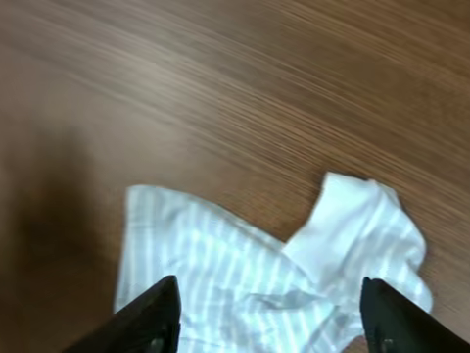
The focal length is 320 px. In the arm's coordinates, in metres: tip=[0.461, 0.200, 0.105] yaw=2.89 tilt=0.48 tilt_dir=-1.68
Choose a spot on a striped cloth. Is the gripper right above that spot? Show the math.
Striped cloth: at (271, 290)
Spot straight below the gripper: (292, 237)
Offset right in the image ≈ -0.014 m
Offset up in the image ≈ -0.036 m
Image right, in the arm's axes = (cos(yaw), sin(yaw)) = (cos(2.89), sin(2.89)) = (-0.969, 0.249)
Image up, in the arm's axes = (-sin(yaw), cos(yaw)) = (-0.249, -0.969)
Move = offset right × image right + offset up × image up = -0.014 × (-0.969, 0.249) + (-0.036) × (-0.249, -0.969) = (0.023, 0.031) m
Target = tip + move = (0.461, 0.200) + (0.023, 0.031) = (0.484, 0.231) m
Length of the move = √(0.023² + 0.031²) = 0.039 m
Lined up (within 0.02 m)? 0.039 ≥ 0.02, so no
